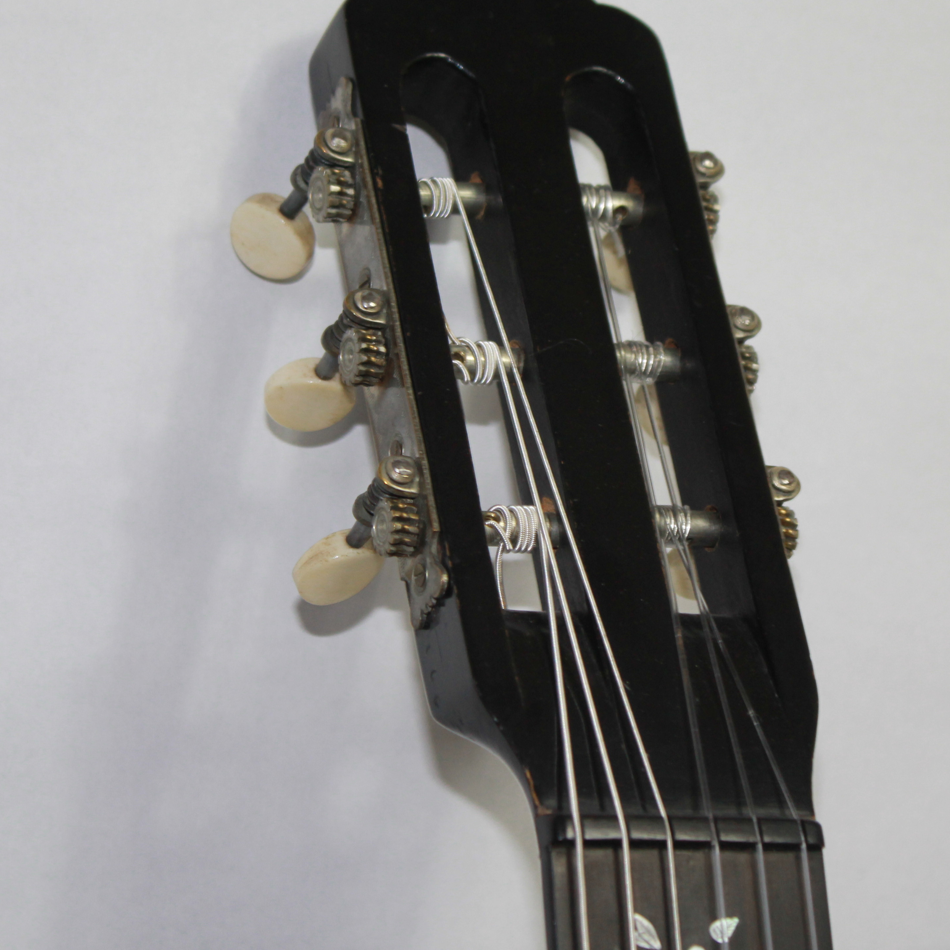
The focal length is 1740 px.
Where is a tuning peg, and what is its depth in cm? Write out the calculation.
Location: (366, 536)
Opposite edges: (310, 602), (417, 464)
Size in pixels = √((417 − 310)² + (602 − 464)²) = 175 px
True size ≈ 2.9 cm
Distance from the camera = focal length × true size / size in pixels = 1740 × 2.9 / 175 = 28.8 cm
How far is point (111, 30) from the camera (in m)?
0.341
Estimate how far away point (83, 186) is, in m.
0.334
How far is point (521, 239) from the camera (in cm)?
30.5
